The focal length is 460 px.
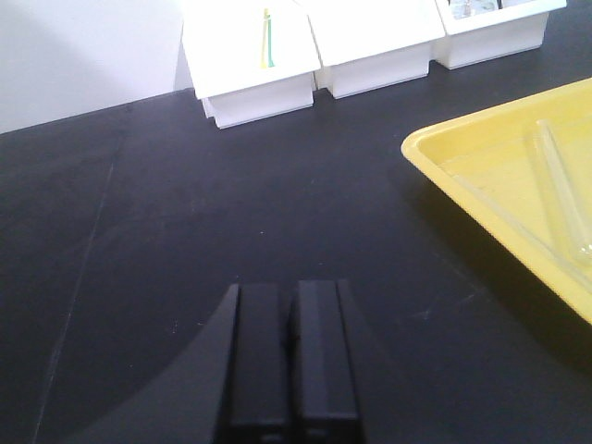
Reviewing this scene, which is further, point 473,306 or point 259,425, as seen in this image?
point 473,306

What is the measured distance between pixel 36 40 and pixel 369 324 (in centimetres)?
66.6

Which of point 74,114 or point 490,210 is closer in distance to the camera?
point 490,210

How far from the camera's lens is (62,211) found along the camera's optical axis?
49.6cm

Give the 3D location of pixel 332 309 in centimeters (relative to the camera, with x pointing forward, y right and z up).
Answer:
(10.0, 1.0, -2.4)

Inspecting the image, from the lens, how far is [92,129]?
684mm

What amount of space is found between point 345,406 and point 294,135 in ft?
1.571

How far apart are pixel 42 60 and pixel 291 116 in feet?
1.361

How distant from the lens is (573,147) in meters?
0.408

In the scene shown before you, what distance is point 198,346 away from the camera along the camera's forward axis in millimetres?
88

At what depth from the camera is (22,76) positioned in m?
0.711

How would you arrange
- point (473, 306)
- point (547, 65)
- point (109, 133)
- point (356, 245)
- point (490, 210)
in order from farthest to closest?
point (109, 133) → point (547, 65) → point (356, 245) → point (490, 210) → point (473, 306)

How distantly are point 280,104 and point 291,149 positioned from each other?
102 millimetres

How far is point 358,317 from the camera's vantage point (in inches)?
3.89

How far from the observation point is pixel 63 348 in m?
0.328

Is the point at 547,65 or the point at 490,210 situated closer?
the point at 490,210

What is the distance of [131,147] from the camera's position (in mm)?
604

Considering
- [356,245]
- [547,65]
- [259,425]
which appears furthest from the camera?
[547,65]

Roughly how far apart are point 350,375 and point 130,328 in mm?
286

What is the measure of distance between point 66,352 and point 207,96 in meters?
0.326

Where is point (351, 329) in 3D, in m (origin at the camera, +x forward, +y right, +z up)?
(0.095, 0.013, -0.027)

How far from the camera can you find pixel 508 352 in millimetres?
262

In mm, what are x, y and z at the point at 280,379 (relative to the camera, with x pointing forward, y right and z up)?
(82, -1, -32)
